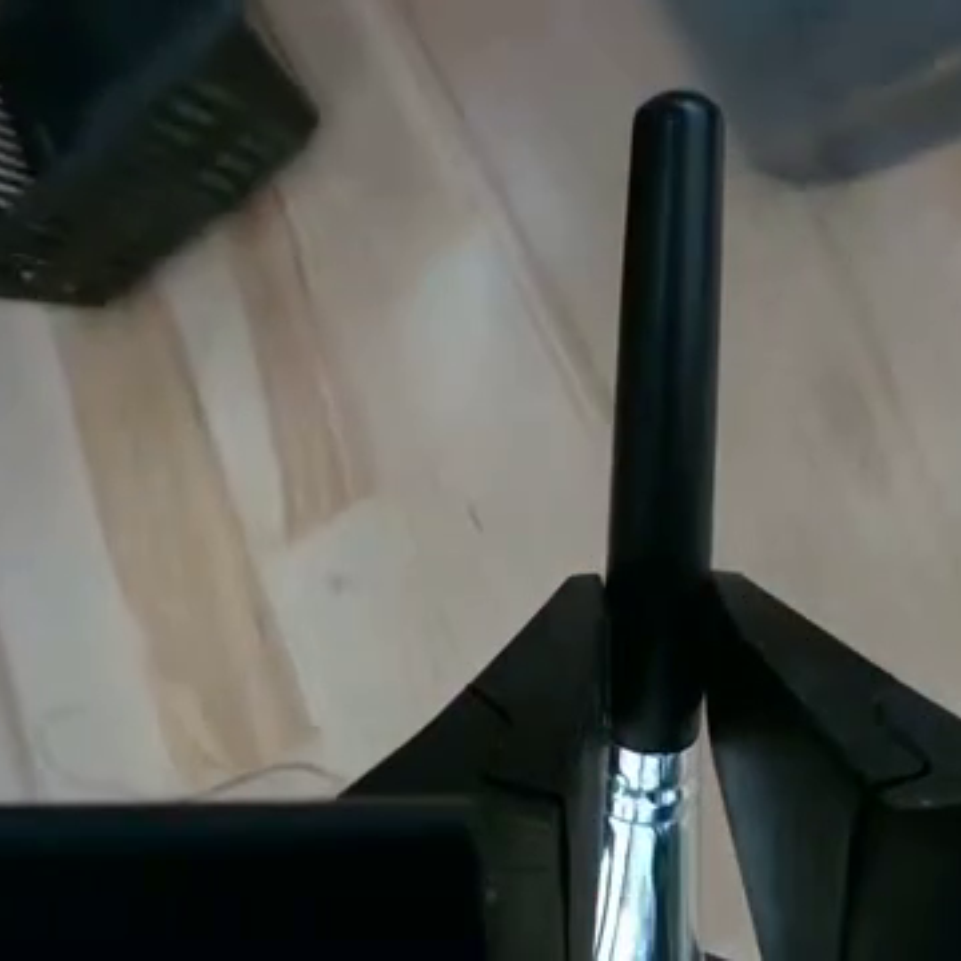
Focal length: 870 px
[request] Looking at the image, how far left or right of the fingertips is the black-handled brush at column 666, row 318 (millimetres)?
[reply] left 2 millimeters
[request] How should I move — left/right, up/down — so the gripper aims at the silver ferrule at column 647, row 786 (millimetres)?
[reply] left 4 millimeters, down 13 millimeters
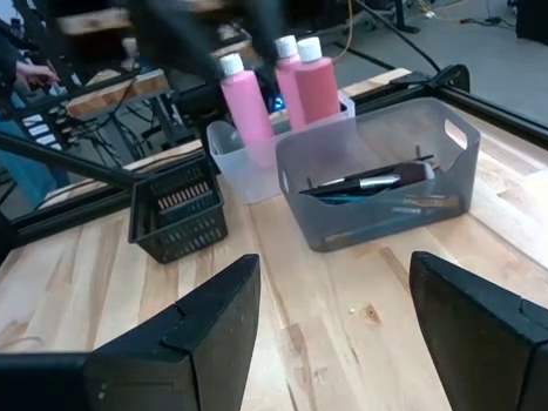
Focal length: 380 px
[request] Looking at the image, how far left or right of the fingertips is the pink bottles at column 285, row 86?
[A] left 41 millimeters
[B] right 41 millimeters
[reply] A
